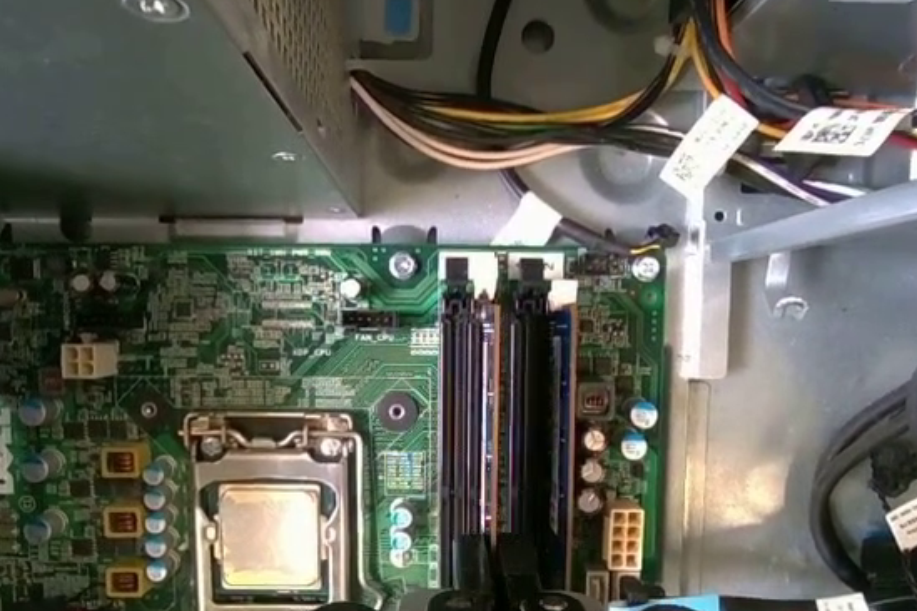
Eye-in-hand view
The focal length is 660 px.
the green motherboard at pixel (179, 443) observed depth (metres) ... 0.199
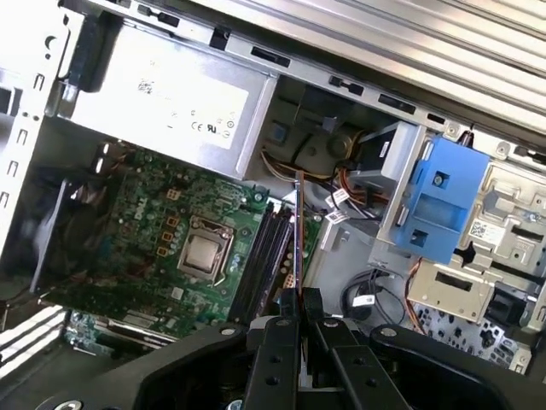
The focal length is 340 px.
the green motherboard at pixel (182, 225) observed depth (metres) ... 0.388
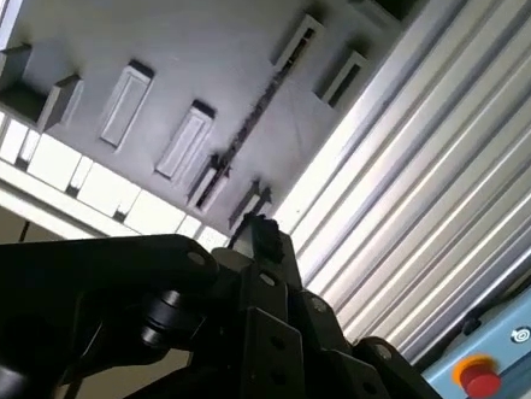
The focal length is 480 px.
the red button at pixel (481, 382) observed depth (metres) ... 0.385
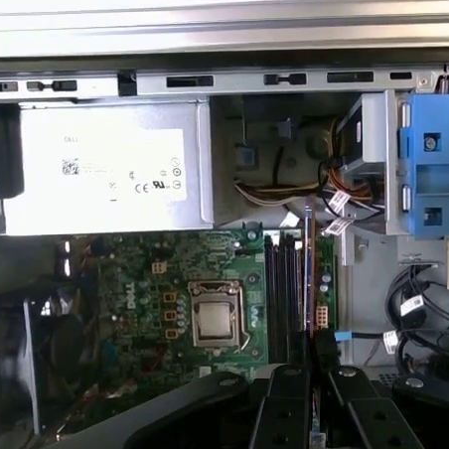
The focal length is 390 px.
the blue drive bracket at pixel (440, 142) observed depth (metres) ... 0.228
